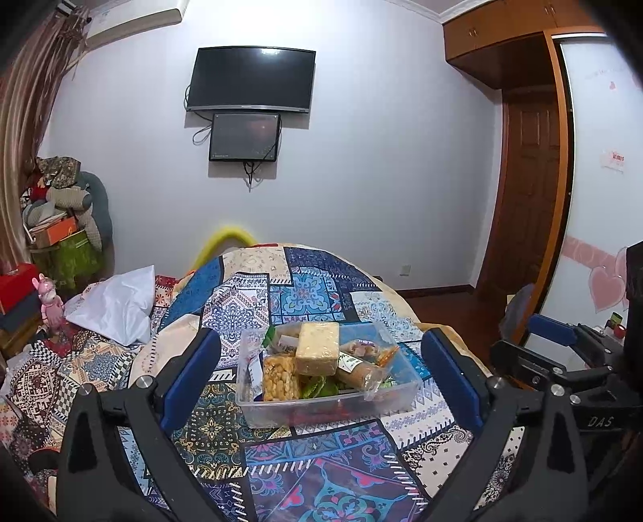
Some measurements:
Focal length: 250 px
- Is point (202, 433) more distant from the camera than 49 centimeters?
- no
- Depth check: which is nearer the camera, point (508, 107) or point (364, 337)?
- point (364, 337)
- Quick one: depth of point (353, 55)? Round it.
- approx. 118 centimeters
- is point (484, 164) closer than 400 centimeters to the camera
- yes
